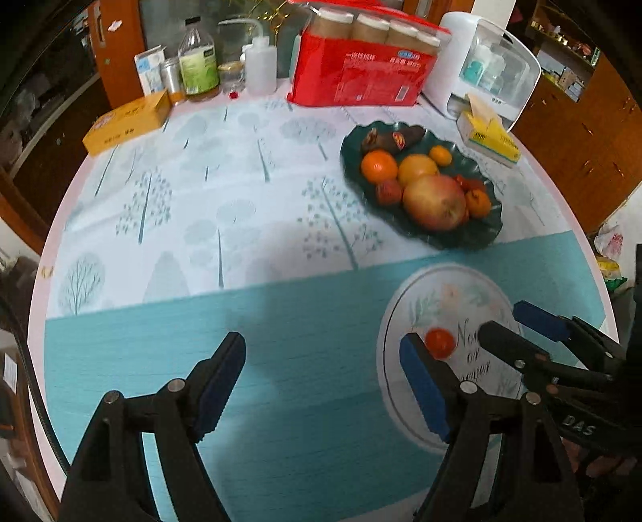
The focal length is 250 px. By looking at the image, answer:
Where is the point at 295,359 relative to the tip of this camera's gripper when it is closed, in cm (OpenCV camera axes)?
(-1.9, 3.6, 6.2)

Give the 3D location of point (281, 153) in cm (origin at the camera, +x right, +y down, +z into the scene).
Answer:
(-5.0, -16.0, 30.1)

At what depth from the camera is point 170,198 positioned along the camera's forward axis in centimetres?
25.2

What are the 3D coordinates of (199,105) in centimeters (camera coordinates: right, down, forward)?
(-23.7, -33.0, 36.1)

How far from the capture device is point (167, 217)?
9.43 inches

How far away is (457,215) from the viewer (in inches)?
8.75

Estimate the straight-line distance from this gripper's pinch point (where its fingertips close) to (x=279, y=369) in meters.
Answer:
0.079

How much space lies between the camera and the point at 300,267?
23.0cm

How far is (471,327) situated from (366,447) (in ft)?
0.521

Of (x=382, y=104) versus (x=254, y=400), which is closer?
(x=254, y=400)

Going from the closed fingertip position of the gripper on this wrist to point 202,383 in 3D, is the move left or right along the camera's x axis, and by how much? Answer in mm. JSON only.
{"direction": "left", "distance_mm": 41}

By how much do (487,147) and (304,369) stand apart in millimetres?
516

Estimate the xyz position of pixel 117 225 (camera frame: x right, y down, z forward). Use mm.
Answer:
(-253, -60, 229)

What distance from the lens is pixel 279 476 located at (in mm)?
147

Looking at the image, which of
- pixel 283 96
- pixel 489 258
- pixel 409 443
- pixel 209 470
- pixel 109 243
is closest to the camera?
pixel 209 470

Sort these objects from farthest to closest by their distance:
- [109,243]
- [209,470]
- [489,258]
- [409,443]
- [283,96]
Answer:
[283,96] > [489,258] > [109,243] > [409,443] > [209,470]

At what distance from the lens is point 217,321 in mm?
198

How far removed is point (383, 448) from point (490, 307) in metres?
0.192

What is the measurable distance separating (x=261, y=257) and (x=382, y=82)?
0.391 meters

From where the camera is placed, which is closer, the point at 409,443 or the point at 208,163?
the point at 409,443

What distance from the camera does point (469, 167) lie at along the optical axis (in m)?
0.315

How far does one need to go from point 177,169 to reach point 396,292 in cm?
31.4

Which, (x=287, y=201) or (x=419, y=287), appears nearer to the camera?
(x=419, y=287)

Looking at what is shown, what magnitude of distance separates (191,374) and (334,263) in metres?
0.175

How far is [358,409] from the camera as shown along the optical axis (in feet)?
0.587

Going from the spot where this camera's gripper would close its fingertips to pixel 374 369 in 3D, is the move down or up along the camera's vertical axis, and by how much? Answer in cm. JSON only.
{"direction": "down", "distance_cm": 4.7}

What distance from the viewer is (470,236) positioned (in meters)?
0.257
